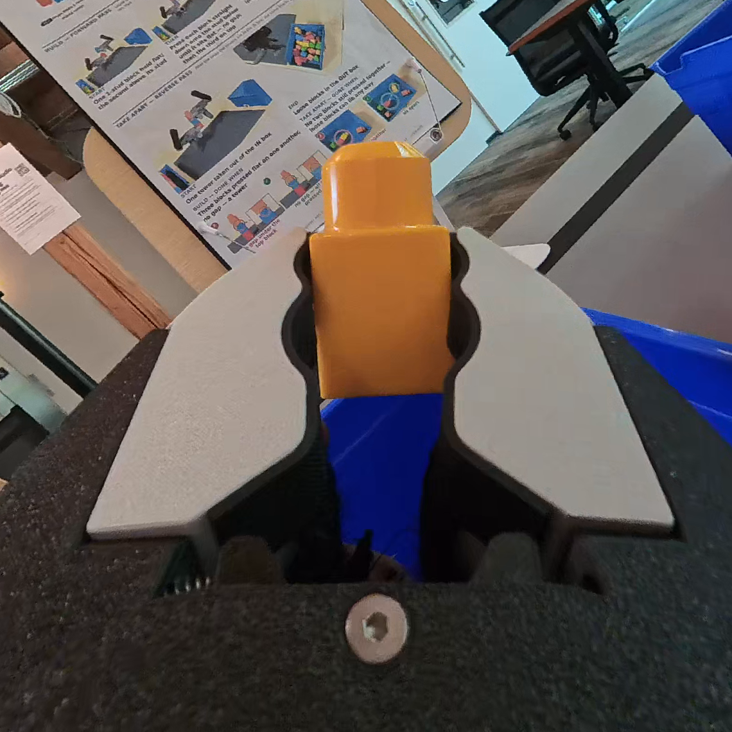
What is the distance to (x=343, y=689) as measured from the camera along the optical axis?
0.171 feet

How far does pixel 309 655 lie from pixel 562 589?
0.085 ft

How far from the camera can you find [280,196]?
46.5cm

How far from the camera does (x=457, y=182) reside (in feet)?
15.430

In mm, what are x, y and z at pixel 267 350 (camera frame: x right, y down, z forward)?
(-17, -4, 90)

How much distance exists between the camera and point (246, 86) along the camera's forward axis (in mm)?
458

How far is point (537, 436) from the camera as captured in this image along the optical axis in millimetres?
76

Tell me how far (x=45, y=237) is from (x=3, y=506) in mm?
2739

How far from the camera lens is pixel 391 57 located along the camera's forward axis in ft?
1.561

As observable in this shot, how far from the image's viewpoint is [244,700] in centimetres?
5.2

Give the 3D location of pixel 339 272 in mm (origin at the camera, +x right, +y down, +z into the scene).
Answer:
(-6, -22, 112)

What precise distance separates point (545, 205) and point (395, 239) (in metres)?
0.565

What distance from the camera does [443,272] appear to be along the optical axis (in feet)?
0.367

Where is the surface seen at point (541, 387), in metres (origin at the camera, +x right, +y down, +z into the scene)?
(0.028, 0.002, 0.082)

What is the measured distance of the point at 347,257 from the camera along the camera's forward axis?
0.111 metres
